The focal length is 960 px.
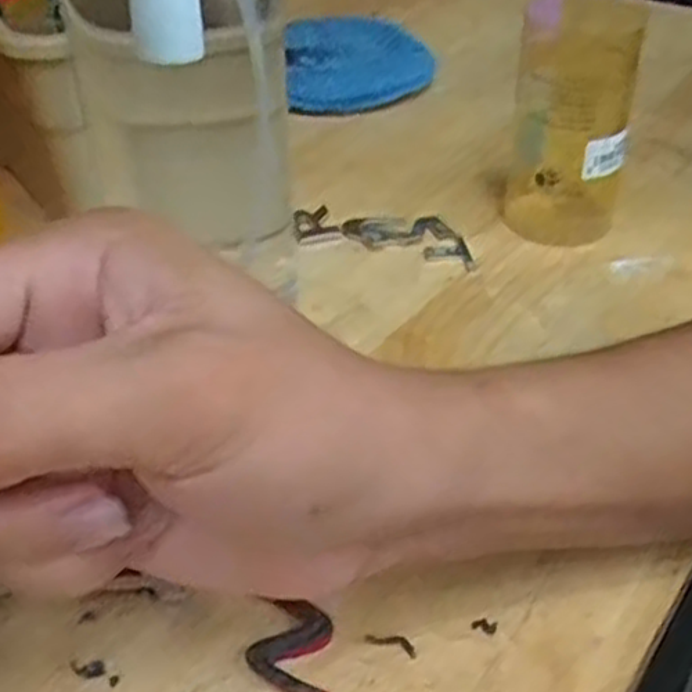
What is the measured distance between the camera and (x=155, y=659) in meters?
0.27

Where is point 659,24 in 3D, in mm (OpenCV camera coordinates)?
(228, -235, 685)

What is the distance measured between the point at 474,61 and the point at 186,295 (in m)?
0.43

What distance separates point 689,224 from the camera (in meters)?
0.44

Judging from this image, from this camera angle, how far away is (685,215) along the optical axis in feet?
1.47

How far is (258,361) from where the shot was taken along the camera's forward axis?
0.632 ft

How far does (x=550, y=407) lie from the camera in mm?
239

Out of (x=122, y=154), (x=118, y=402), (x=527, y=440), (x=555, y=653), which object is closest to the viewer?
(x=118, y=402)

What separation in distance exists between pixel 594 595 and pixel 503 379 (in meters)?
0.08

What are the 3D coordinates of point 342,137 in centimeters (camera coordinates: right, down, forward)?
(-0.1, -11.1, 51.9)

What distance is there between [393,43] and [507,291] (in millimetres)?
240

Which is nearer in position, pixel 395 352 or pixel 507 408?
pixel 507 408

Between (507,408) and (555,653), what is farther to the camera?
(555,653)

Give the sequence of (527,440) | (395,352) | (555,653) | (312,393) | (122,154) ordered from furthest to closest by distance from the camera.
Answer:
1. (395,352)
2. (122,154)
3. (555,653)
4. (527,440)
5. (312,393)

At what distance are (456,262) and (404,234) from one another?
29 millimetres

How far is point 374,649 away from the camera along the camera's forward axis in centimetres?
26.5

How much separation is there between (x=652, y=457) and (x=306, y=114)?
0.34 meters

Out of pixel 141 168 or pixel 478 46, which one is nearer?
pixel 141 168

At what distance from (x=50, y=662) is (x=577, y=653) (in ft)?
0.47

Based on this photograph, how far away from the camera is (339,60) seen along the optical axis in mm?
572

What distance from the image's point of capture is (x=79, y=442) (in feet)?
0.59

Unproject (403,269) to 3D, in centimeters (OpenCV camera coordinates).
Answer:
(2.5, -3.3, 41.7)

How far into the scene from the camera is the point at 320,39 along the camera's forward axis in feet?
1.99
